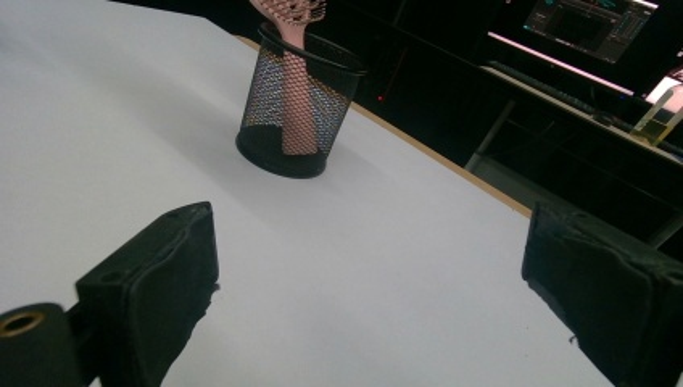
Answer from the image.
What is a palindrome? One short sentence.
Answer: A palindrome is a word or phrase that reads the same forwards and backwards.
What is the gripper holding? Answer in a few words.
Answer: Nothing; its jaws are empty.
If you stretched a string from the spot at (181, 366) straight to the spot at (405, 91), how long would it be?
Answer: 1.81 m
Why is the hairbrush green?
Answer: It's pink, not green.
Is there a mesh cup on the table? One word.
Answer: Yes
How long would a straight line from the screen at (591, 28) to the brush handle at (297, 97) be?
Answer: 1.54 m
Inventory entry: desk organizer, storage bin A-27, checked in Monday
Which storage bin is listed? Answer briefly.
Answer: Bin A-27
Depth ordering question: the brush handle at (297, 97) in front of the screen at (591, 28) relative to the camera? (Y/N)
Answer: Y
